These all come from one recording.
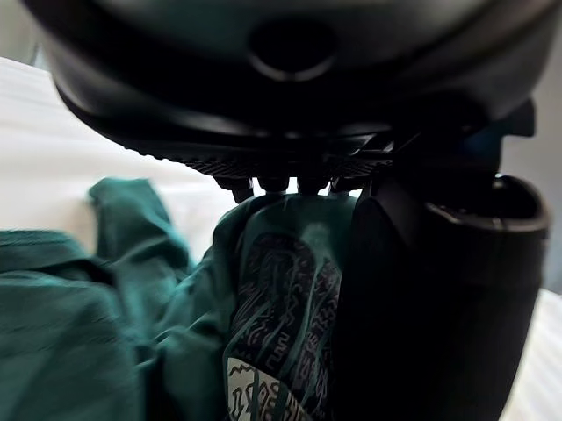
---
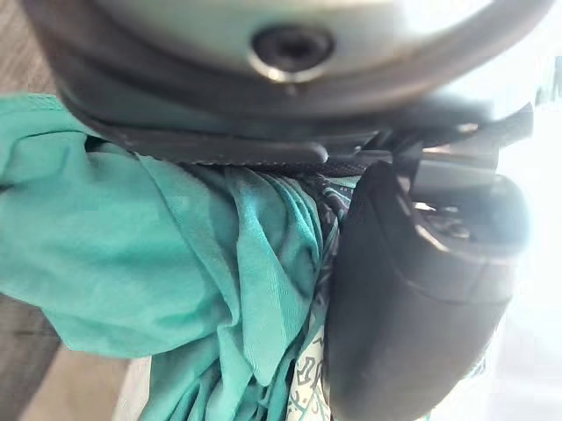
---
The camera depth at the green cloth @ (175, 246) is 8 centimetres.
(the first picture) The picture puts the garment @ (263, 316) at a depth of 9 centimetres.
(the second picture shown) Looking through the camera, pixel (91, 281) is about 7 centimetres away.
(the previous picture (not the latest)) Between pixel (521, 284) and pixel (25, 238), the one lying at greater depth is pixel (25, 238).
